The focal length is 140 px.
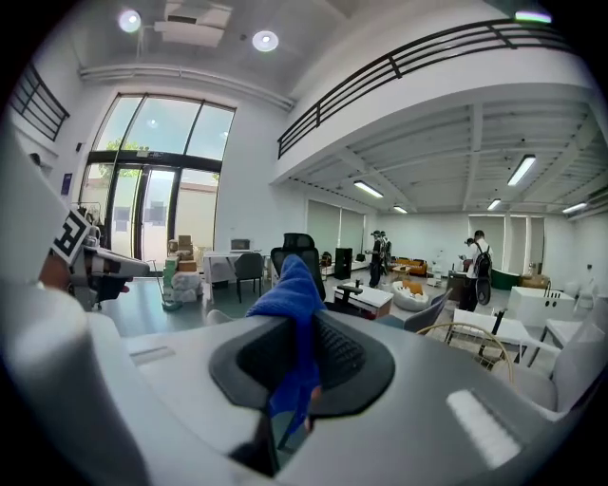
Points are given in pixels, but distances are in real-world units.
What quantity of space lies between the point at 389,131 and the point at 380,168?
1.115m

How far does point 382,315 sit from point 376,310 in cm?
18.0

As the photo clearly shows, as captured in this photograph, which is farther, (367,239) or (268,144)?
(367,239)

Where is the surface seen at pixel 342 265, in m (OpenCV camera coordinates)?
(1.137, 0.820, 4.487)

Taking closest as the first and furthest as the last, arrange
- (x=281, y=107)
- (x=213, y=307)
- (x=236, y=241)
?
(x=213, y=307), (x=236, y=241), (x=281, y=107)

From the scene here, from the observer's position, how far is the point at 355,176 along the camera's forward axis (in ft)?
9.574

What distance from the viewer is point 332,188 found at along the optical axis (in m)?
4.152

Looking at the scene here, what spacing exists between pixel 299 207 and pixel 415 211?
4.210m

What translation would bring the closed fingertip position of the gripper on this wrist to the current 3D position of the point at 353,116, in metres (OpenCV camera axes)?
(0.563, -1.525, 1.242)

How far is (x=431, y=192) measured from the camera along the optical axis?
122.13 inches

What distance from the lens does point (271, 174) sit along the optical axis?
326.6cm

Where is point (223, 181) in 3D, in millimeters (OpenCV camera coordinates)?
(-1792, -1251, 2712)

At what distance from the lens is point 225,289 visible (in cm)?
236.2

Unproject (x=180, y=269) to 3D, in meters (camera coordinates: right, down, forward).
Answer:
(-1.959, 0.453, 1.765)

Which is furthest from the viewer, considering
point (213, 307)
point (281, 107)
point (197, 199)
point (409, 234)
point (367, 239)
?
point (367, 239)

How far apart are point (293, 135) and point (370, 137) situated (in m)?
1.920

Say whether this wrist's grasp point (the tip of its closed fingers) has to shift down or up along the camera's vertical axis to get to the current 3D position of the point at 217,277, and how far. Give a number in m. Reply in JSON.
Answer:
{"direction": "down", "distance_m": 0.622}

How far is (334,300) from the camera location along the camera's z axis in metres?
1.622

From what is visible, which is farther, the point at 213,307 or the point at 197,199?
the point at 197,199

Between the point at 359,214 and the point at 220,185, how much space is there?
16.363ft

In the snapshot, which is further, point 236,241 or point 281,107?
point 281,107

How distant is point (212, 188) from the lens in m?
2.836

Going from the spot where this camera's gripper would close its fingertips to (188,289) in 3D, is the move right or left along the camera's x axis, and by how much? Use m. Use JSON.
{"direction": "left", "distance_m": 1.733}

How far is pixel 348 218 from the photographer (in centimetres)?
527.6

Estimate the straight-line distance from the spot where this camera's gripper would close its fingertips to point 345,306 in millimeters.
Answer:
1258

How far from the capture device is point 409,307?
2271 mm

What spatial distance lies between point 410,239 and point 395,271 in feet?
5.045
